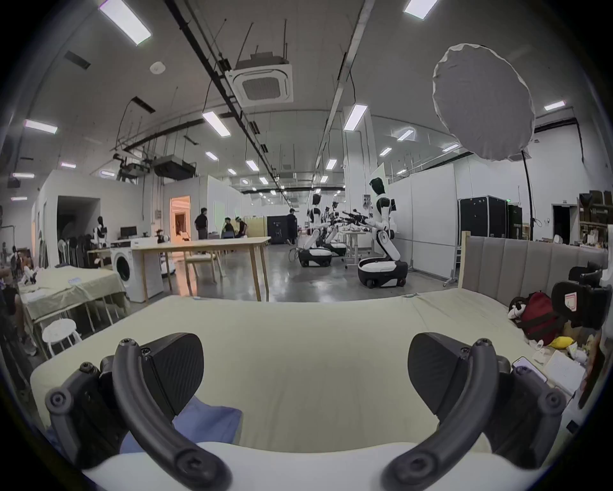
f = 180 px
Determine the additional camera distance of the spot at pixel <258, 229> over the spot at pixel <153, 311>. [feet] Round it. 23 feet
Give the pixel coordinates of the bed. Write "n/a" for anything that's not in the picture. <298, 335>
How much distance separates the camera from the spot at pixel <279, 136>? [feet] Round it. 23 feet
